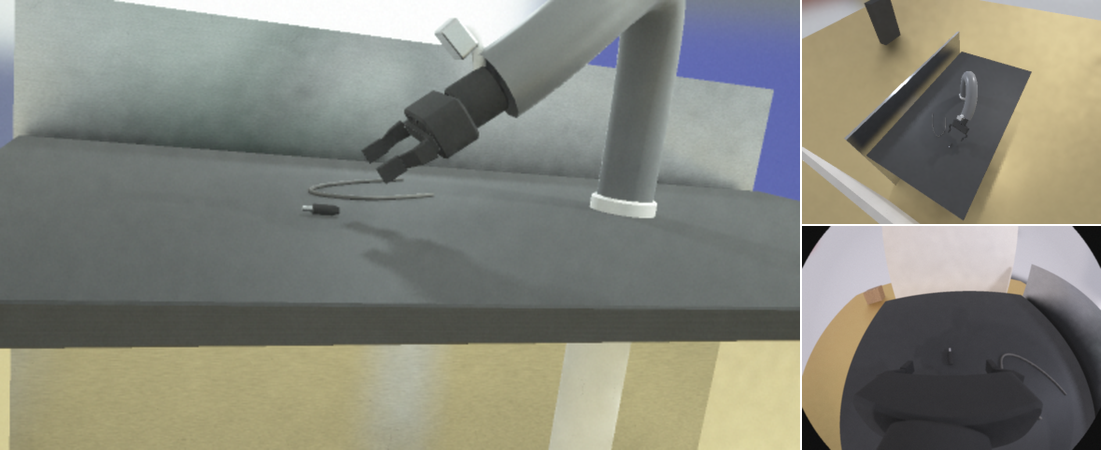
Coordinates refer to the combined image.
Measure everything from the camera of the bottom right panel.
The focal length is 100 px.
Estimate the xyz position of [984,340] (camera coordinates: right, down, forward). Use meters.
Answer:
(0.081, 0.005, 0.244)

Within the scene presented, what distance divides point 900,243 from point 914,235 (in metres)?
0.09

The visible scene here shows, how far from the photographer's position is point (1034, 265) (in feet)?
1.07

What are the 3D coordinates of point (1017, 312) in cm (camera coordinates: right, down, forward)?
(26.1, -9.9, 33.8)

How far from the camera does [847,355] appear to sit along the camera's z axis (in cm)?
104.9

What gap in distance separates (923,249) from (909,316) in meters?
0.41

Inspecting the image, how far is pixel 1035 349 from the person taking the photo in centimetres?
21.8

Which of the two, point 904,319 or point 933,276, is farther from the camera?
point 933,276

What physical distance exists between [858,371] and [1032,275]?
2.771 feet

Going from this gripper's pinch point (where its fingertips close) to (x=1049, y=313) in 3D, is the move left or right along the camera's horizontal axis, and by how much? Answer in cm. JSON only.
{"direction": "right", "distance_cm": 48.9}

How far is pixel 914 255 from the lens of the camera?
0.40 meters

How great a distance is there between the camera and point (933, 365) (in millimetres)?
199

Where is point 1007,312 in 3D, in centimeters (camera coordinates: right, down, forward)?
(20.9, -9.7, 33.7)

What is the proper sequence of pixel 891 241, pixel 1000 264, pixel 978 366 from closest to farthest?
1. pixel 978 366
2. pixel 891 241
3. pixel 1000 264

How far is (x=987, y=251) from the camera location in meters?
0.42

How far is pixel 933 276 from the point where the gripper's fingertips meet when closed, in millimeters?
560

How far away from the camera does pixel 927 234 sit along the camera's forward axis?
0.32m

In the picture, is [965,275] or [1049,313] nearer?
[1049,313]

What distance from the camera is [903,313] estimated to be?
328mm

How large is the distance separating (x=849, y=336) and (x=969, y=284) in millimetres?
2346

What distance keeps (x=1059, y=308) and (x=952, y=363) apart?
1.728 feet

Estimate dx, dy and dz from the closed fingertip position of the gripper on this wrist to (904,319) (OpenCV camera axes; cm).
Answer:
(-15.2, -10.2, 17.0)

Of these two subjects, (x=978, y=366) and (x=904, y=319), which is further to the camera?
(x=904, y=319)

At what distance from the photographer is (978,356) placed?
21.3cm

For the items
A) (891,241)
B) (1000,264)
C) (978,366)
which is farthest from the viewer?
(1000,264)

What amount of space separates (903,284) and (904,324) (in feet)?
1.29
